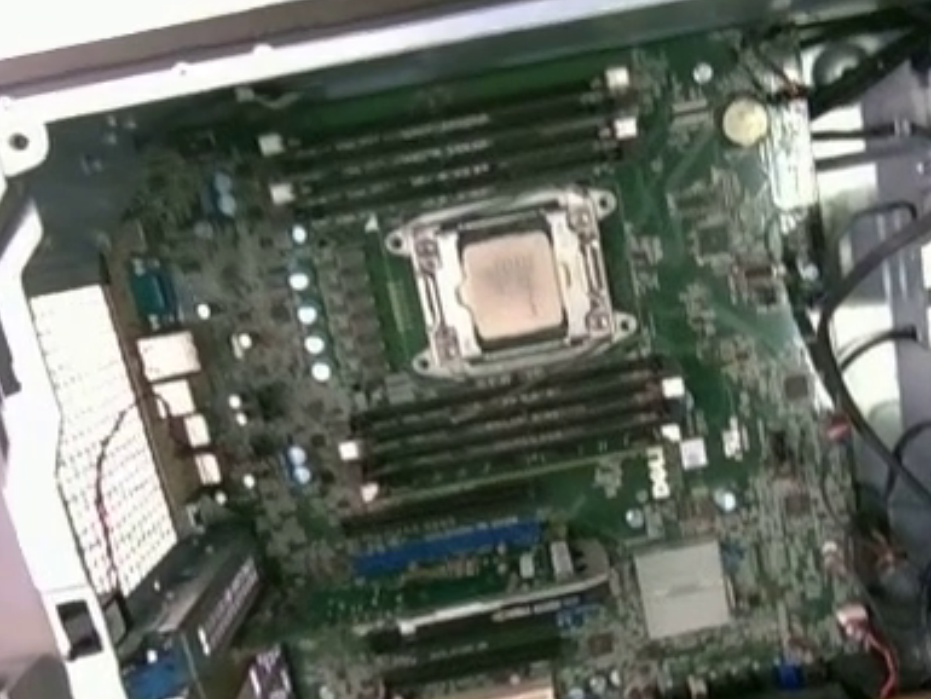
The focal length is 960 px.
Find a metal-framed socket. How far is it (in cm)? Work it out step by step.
Position in the image: (511, 206)
Edge pixels: (418, 302), (605, 260)
Size in pixels = √((605 - 418)² + (302 - 260)²) = 192 px
Physical size ≈ 8.5 cm
Depth = focal length × physical size / size in pixels = 960 × 8.5 / 192 = 42.5 cm
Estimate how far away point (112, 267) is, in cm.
39.5
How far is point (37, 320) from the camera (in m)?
0.328
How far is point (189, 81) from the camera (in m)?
0.267
